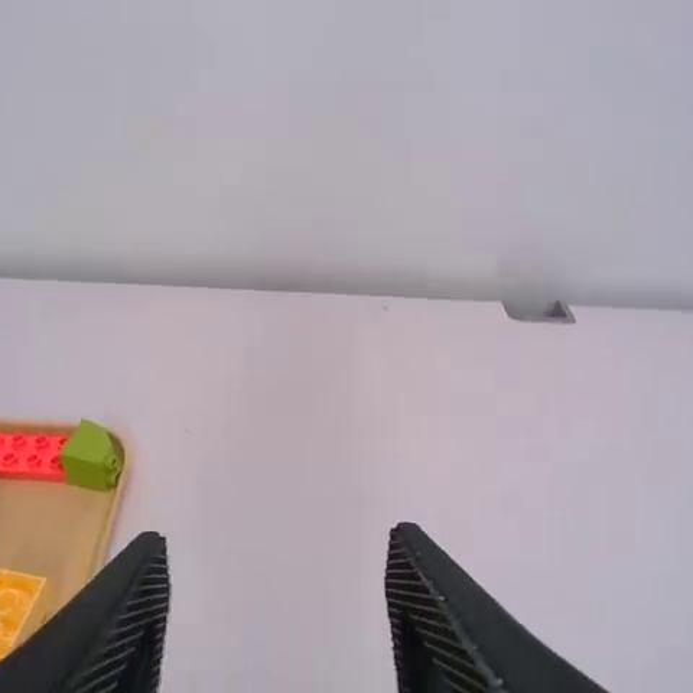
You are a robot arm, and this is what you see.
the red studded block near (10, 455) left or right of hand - left
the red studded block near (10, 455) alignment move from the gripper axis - left: 18.2 cm / down: 15.8 cm
